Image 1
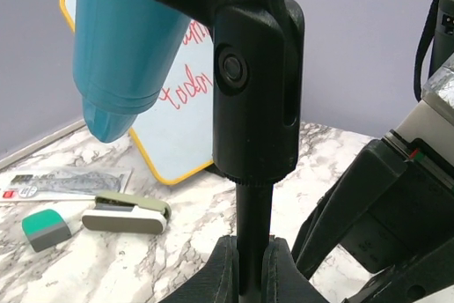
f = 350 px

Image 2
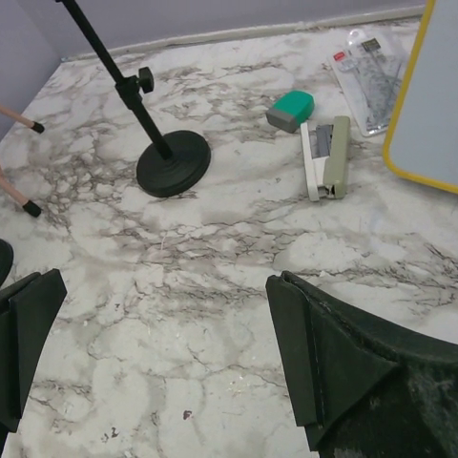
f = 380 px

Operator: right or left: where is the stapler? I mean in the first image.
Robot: left
